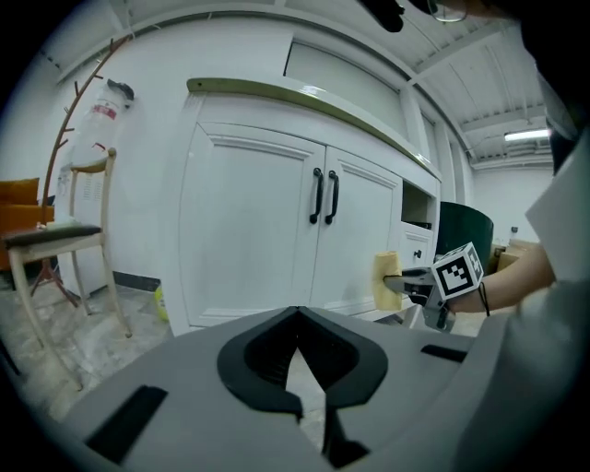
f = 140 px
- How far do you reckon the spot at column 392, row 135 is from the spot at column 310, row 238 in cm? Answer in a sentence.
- In the real scene, the spot at column 392, row 135 and the spot at column 310, row 238 are separated by 41.4 cm, point to point.
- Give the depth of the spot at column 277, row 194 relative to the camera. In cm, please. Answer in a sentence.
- Relative to the camera, the spot at column 277, row 194 sits at a depth of 27.6 cm.
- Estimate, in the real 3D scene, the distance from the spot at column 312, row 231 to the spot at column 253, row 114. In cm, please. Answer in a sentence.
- The spot at column 312, row 231 and the spot at column 253, row 114 sit about 29.1 cm from each other.
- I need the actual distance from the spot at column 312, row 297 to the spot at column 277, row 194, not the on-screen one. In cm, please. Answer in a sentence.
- In the real scene, the spot at column 312, row 297 and the spot at column 277, row 194 are separated by 25.1 cm, point to point.
